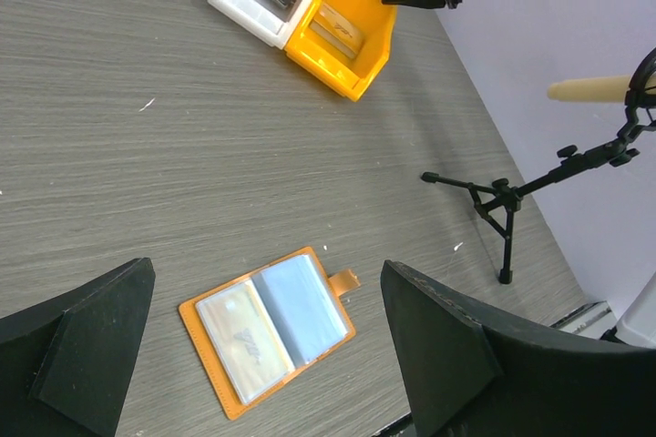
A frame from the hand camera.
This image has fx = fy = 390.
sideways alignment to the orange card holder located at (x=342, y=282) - 7.6 cm right
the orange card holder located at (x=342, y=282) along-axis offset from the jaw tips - 13.2 cm
